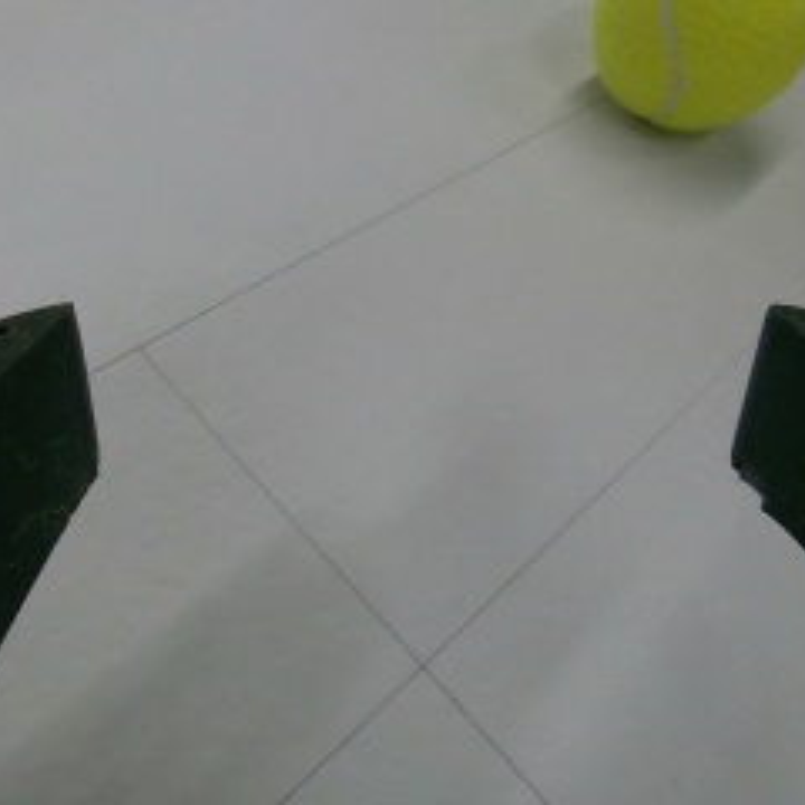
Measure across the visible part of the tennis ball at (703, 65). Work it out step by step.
Actual size ≈ 5.7 cm
Opposite edges: (598, 65), (803, 65)
Apparent size = 803 - 598 = 205 px
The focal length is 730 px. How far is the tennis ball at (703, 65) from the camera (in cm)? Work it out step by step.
Depth = focal length · actual size / apparent size = 730 · 5.7 / 205 = 20.3 cm
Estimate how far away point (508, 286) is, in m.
0.189
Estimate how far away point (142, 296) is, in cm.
17.1
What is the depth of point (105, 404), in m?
0.152
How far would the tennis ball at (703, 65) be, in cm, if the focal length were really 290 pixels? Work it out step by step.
Depth = focal length · actual size / apparent size = 290 · 5.7 / 205 = 8.1 cm
